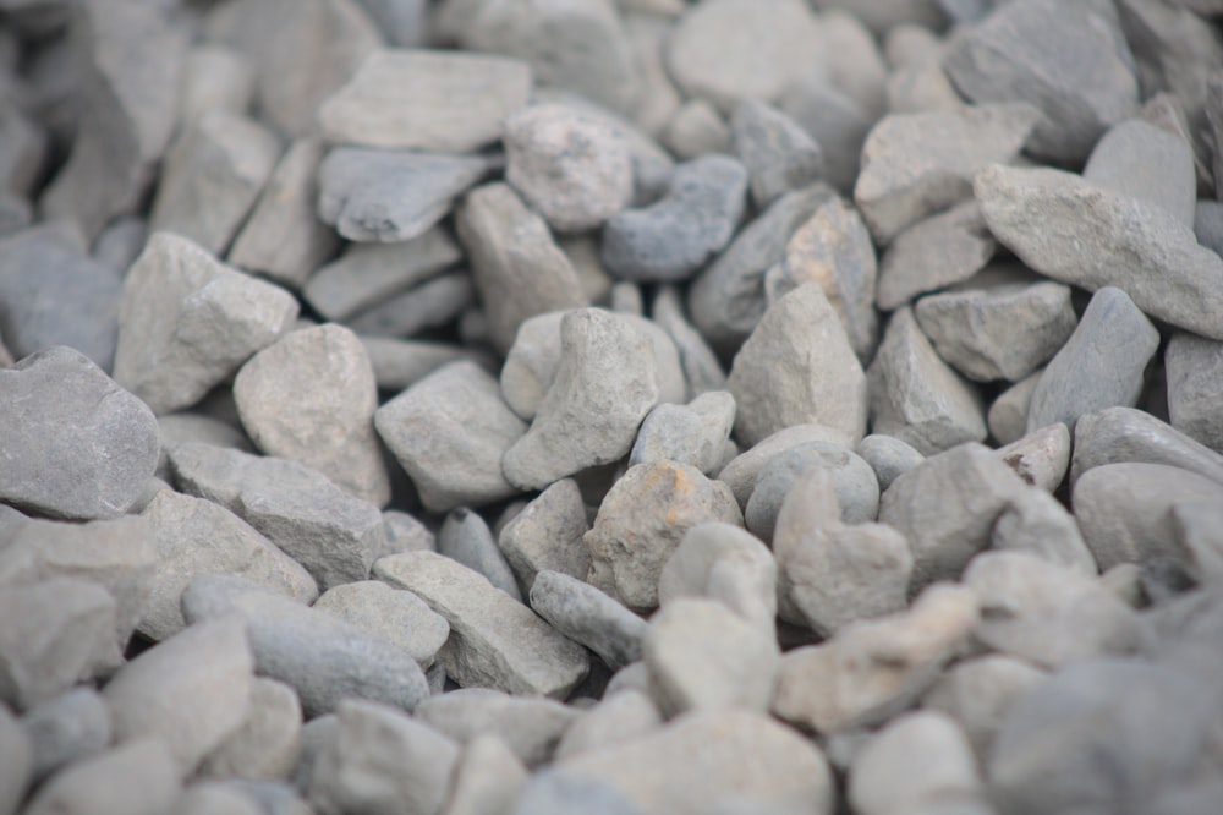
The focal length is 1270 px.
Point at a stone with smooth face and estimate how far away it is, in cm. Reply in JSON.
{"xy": [426, 100], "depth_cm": 27.3}
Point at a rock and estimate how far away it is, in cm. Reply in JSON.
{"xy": [310, 646], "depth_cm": 18.6}
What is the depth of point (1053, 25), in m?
0.264
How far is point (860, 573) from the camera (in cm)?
18.3
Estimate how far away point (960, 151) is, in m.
0.251
